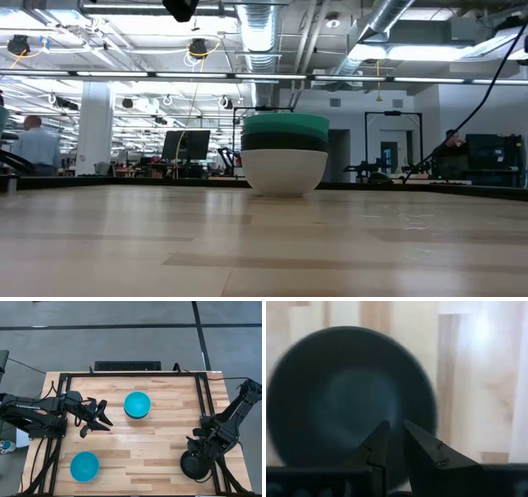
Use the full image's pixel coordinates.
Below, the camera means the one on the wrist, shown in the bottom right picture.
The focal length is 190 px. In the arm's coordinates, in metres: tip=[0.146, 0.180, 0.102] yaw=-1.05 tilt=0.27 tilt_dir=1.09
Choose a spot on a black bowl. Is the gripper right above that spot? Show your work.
Black bowl: at (337, 399)
Where the gripper would land: (399, 402)
Offset right in the picture ≈ -0.065 m
Offset up in the picture ≈ 0.001 m
Picture right, in the arm's axes = (cos(yaw), sin(yaw)) = (cos(-1.05), sin(-1.05)) = (0.498, -0.867)
Picture up, in the arm's axes = (-sin(yaw), cos(yaw)) = (0.867, 0.498)
Move = offset right × picture right + offset up × picture up = -0.065 × (0.498, -0.867) + 0.001 × (0.867, 0.498) = (-0.032, 0.057) m
Goal = tip + move = (0.146, 0.180) + (-0.032, 0.057) = (0.114, 0.237) m
Distance to move = √((-0.032)² + 0.057²) = 0.065 m
Lined up (within 0.02 m)? 0.065 ≥ 0.02, so no
